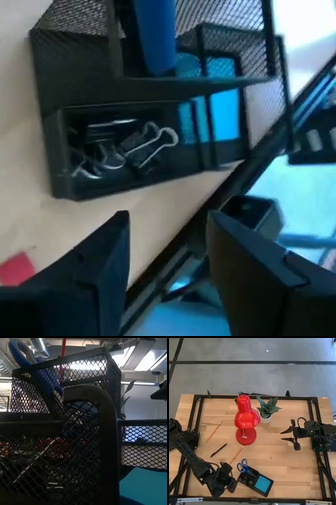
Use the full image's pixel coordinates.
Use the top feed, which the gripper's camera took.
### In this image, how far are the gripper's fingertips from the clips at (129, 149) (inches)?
The Euclidean distance from the gripper fingertips to the clips at (129, 149) is 4.4 in.

